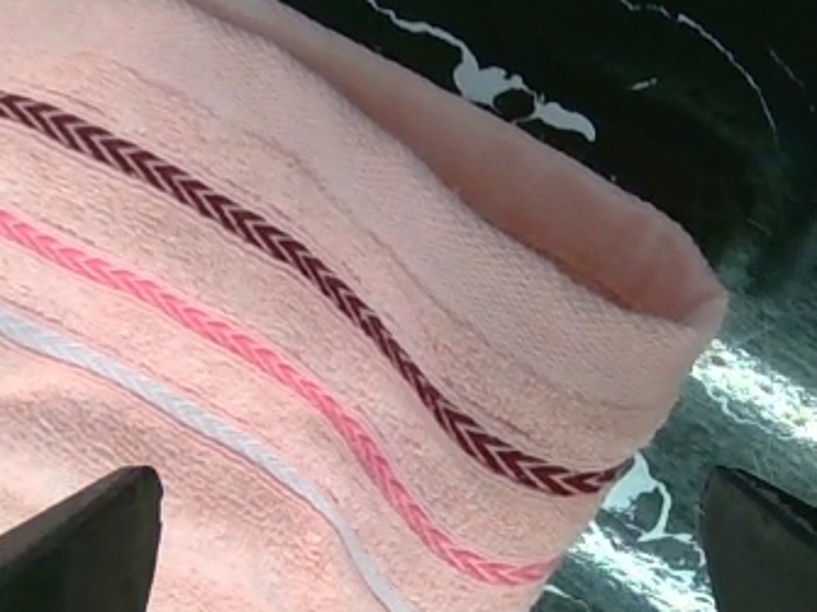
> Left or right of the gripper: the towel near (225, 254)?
Left, no doubt.
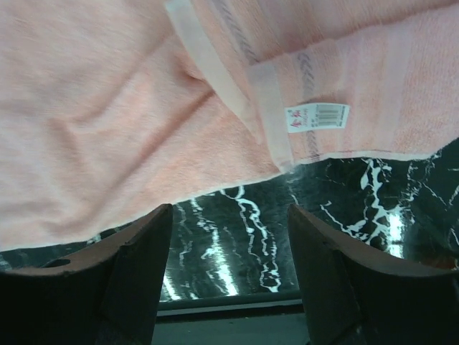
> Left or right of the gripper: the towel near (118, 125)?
Left, no doubt.
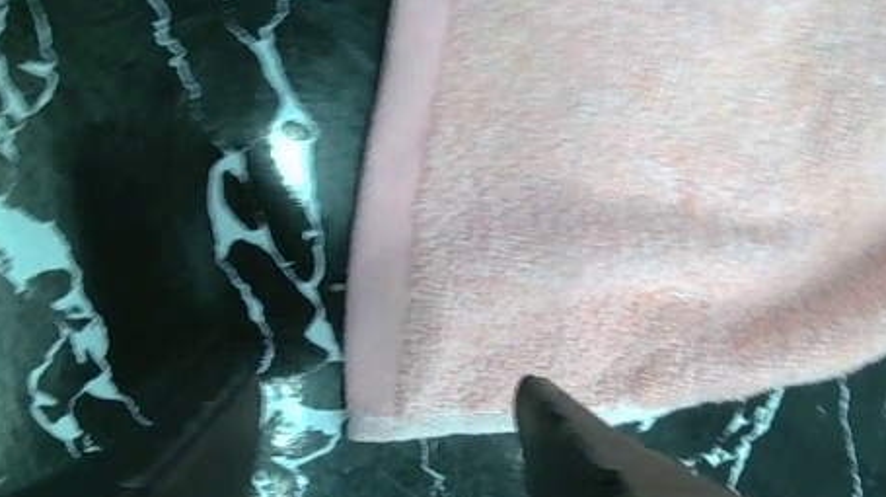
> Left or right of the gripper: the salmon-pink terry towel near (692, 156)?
Right, no doubt.
